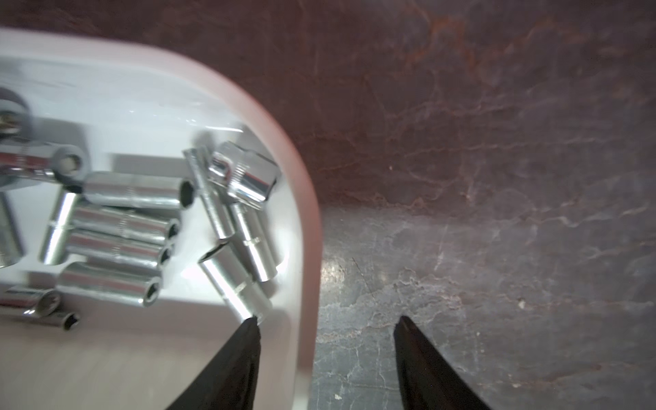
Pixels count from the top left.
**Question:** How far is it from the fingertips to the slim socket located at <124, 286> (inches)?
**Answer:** 4.8

